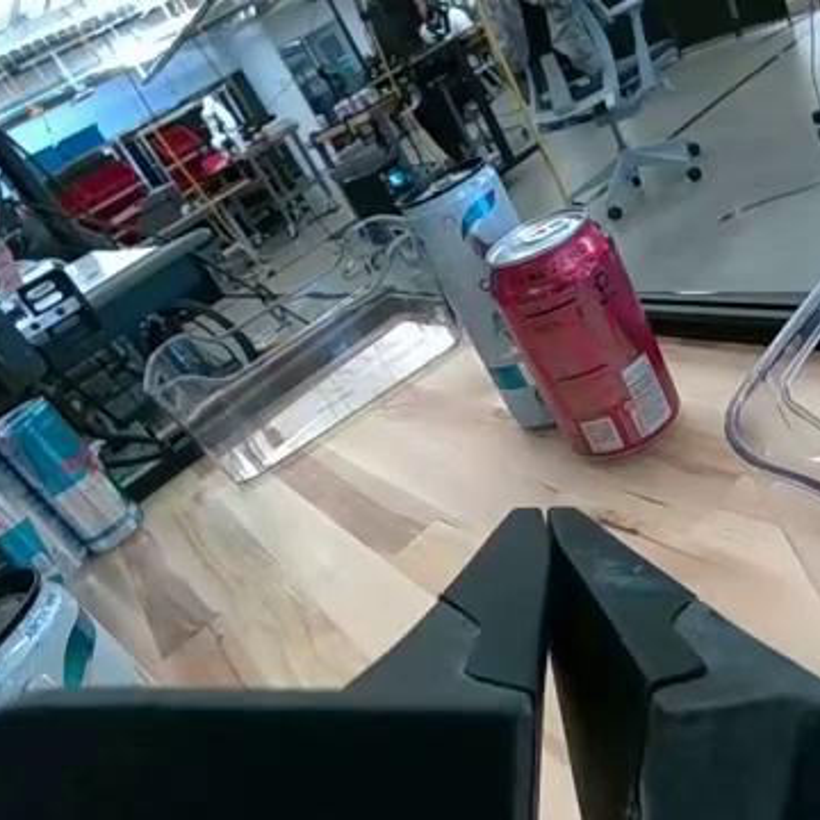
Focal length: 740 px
What's the biggest dimension of the red can near column 566, row 297?
Answer: 129 millimetres.
I need the width of the red can near column 566, row 297.
Answer: 62 millimetres.
What's the camera depth reading for the grey-white can near column 14, row 641?
Answer: 185 millimetres.
